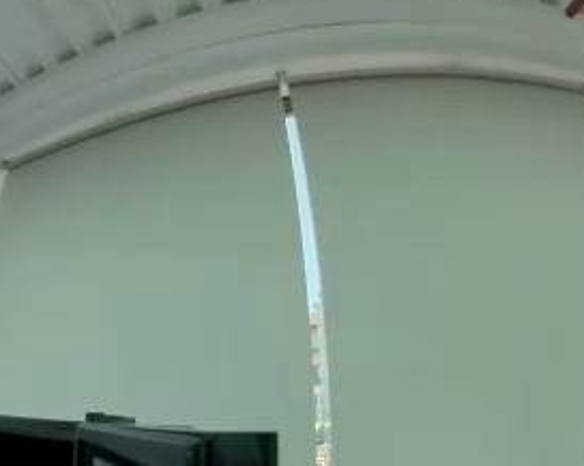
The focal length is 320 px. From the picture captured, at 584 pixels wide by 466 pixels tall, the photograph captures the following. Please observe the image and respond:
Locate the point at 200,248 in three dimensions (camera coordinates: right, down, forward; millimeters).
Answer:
(-335, 48, 1187)

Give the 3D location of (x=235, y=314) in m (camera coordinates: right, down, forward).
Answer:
(-0.184, 0.266, 1.041)

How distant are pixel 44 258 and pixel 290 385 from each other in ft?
4.096

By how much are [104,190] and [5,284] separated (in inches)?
27.11

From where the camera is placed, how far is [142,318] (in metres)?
1.045

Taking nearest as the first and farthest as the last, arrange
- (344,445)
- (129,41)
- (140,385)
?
(344,445) < (140,385) < (129,41)

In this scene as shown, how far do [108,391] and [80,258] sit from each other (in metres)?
0.617

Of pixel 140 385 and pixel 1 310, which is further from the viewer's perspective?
pixel 1 310

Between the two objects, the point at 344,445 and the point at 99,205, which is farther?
the point at 99,205

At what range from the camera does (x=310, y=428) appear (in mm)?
843

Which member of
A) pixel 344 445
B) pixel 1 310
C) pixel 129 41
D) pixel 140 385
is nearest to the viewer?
pixel 344 445

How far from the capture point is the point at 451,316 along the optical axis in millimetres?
1005

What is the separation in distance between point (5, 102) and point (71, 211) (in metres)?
0.981

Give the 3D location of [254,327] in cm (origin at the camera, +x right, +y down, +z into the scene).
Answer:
(-11.5, 30.1, 101.5)

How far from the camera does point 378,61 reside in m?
1.614

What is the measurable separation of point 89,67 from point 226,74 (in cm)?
72.3

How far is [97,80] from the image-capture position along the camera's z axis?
1533 millimetres

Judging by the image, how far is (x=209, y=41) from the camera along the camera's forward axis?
1.557 metres

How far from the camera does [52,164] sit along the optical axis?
5.156 ft

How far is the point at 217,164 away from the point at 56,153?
105.8 centimetres

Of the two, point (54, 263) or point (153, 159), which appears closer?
point (54, 263)

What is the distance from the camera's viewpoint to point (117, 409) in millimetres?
873

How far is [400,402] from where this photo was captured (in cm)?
87.4
